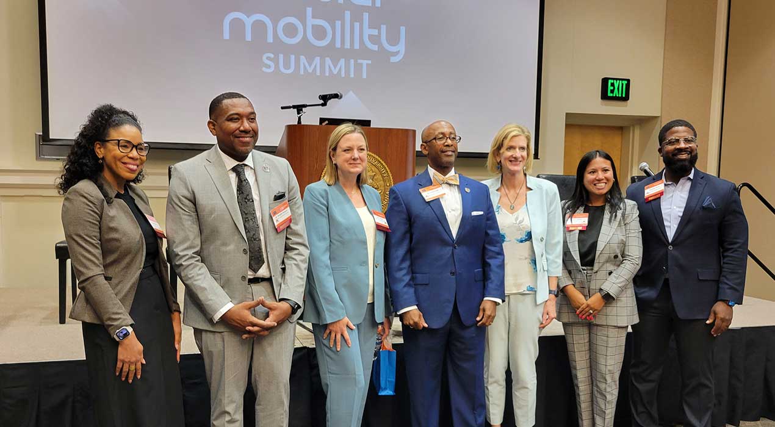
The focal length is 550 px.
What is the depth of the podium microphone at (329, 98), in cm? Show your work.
Edges: (318, 99), (343, 95)
Real size across the view ≈ 14.7 cm
Apparent size = sqrt((343 - 318)^2 + (99 - 95)^2) = 25 px
Depth = focal length * real size / apparent size = 550 * 14.7 / 25 = 323.4 cm
